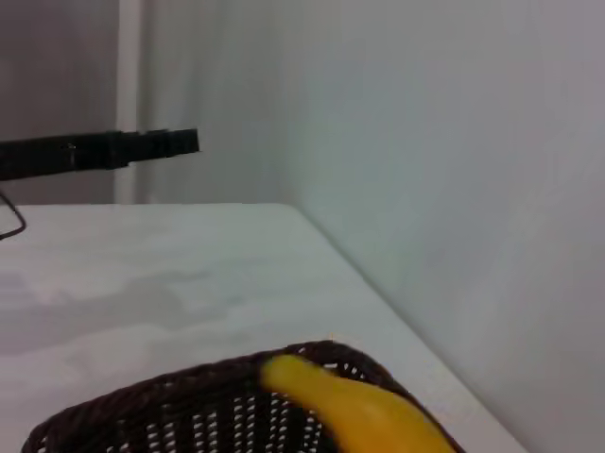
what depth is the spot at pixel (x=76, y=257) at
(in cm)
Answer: Roughly 61.9 centimeters
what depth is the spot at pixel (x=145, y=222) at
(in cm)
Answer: Roughly 72.2 centimeters
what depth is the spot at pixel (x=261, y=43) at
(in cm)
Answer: Roughly 91.2 centimeters
